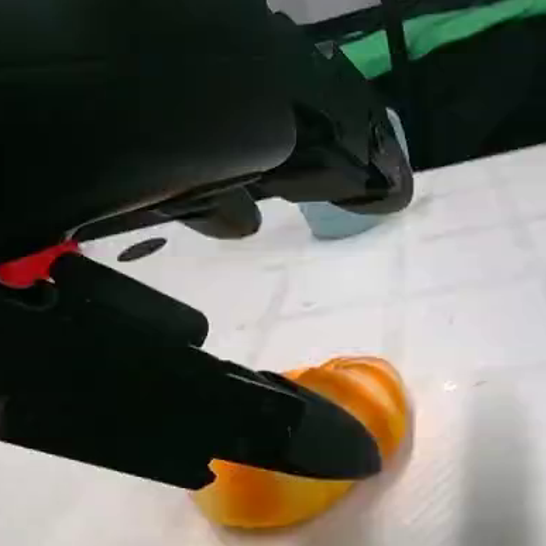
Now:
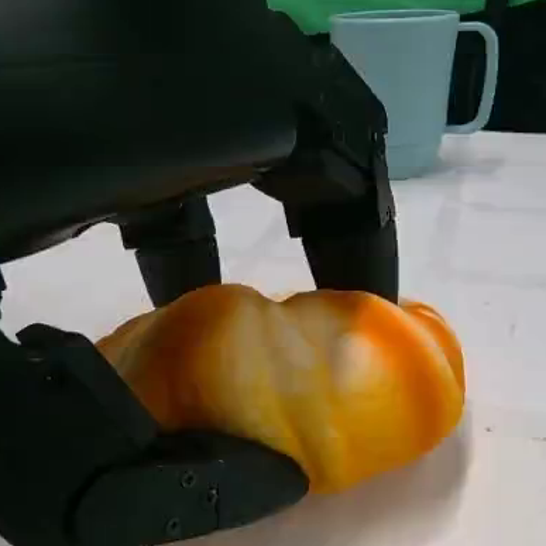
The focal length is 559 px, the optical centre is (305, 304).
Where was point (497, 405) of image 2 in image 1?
[445, 374]
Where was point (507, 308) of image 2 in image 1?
[445, 310]
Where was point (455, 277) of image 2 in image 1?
[407, 298]
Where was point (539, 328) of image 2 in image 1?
[468, 318]
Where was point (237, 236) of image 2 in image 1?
[249, 310]
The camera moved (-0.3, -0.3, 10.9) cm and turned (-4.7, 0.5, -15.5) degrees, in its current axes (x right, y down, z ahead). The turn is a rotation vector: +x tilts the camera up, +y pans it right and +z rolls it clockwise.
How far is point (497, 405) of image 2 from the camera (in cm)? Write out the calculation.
Match in image 1: (445, 374)
Lens distortion: small
Corrected for the turn = (445, 374) rotated by (4.7, -0.5, 15.5) degrees = (421, 362)
Shift in x = 421 − 497 = -76 px
Pixels from centre = 421 − 305 = 116 px
Depth = (focal length × move right − pixels from centre × move ahead) / shift = (559 × (-0.3) − 116 × 10.9) / (-76) = (-167.7 − 1264.4) / (-76) = -1432.1 / (-76) = 18.8 cm
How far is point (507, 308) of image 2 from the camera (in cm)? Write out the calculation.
Match in image 1: (445, 310)
Lens distortion: small
Corrected for the turn = (445, 310) rotated by (4.7, -0.5, 15.5) degrees = (439, 301)
Shift in x = 439 − 507 = -68 px
Pixels from centre = 439 − 305 = 134 px
Depth = (focal length × move right − pixels from centre × move ahead) / shift = (559 × (-0.3) − 134 × 10.9) / (-68) = (-167.7 − 1460.6) / (-68) = -1628.3 / (-68) = 23.9 cm
